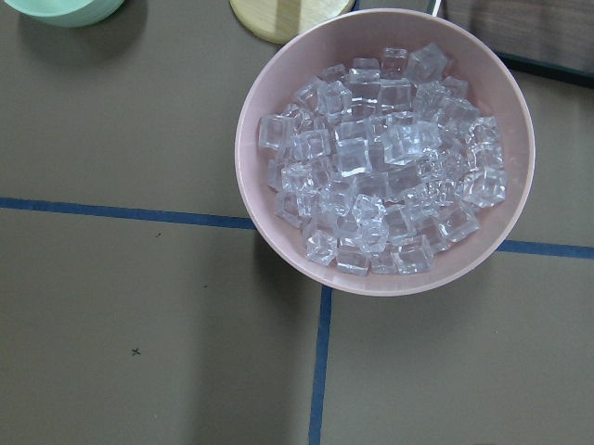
The camera is separated from point (139, 365) by 38.6 centimetres.
The camera is separated from point (51, 387) by 38.9 centimetres.
The camera is separated from point (224, 393) by 37.7 centimetres.
The camera is separated from point (216, 209) by 39.7 centimetres.
